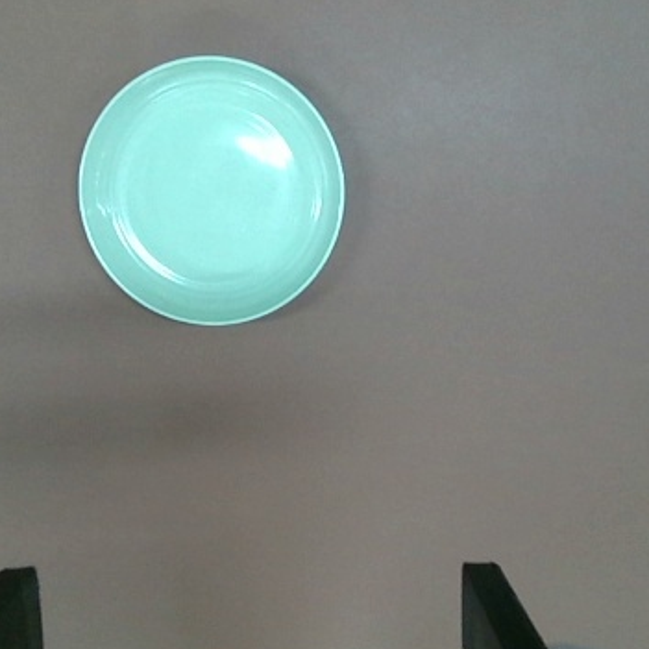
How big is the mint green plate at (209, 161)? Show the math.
Real size ≈ 19.8 cm
Edge pixels: (211, 58), (211, 324)
Apparent size = 324 - 58 = 266 px
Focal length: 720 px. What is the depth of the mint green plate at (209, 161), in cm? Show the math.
Distance = focal length × real size / apparent size = 720 × 19.8 / 266 = 53.6 cm
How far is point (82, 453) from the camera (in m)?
0.595
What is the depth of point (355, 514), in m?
0.601
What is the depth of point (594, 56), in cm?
53.6
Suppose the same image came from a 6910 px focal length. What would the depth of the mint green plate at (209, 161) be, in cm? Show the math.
Distance = focal length × real size / apparent size = 6910 × 19.8 / 266 = 514.4 cm
